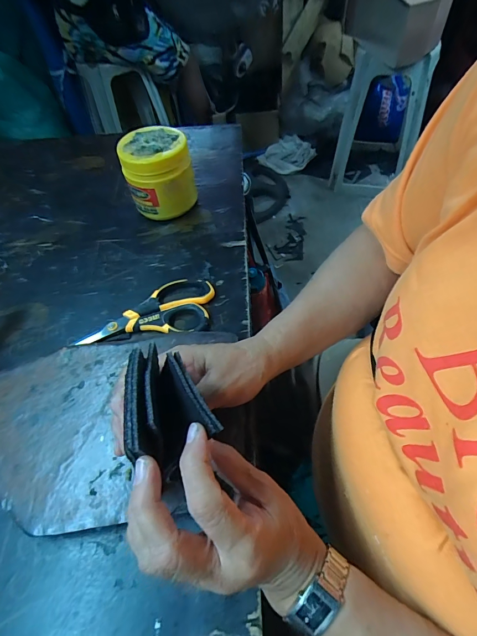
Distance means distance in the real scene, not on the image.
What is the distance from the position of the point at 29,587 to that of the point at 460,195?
1.359ft

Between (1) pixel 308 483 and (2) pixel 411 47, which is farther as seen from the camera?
(2) pixel 411 47

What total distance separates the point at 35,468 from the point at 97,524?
7.8 centimetres

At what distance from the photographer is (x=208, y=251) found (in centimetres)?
46.5

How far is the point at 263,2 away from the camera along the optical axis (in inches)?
56.43

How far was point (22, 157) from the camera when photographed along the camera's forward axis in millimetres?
645

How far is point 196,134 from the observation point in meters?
0.634

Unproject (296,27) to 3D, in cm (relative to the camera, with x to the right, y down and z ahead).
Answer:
(24.3, -120.8, 143.7)

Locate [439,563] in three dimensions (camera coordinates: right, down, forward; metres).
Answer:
(0.131, 0.161, 0.226)

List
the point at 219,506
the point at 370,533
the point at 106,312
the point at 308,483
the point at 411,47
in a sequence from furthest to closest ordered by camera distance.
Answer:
the point at 411,47 > the point at 308,483 > the point at 106,312 > the point at 370,533 > the point at 219,506

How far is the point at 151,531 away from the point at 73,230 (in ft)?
1.514

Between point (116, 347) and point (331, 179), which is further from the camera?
point (331, 179)

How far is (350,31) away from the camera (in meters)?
1.221

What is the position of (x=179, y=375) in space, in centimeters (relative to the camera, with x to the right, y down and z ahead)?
(-3.8, 3.7, 22.2)

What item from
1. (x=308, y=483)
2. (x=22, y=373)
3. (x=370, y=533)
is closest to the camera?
(x=370, y=533)

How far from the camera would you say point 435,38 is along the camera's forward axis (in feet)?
3.604

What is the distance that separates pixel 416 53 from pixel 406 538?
136.5 cm

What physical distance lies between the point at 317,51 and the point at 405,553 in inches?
68.08

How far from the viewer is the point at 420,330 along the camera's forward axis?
0.221 meters

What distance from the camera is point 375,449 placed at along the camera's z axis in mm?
268

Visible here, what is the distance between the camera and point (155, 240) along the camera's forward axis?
1.607ft
